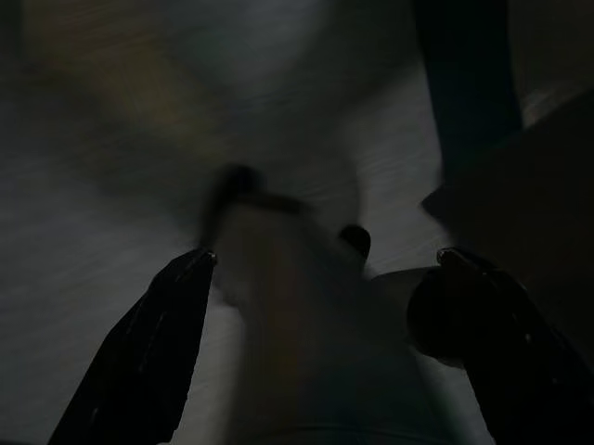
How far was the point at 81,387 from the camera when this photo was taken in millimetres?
66

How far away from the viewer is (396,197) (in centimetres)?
69.9

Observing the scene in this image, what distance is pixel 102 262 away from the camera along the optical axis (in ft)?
1.842

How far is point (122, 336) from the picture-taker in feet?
0.244

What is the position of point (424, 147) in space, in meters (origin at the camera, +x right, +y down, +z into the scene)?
(0.232, -0.138, 0.707)

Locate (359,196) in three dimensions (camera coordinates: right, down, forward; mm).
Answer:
(104, -45, 672)

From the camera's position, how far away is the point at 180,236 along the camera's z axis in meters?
0.585

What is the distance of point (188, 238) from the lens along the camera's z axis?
588 mm

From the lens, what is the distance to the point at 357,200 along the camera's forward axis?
67.0cm

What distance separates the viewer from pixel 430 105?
0.688m

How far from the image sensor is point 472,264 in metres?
0.096
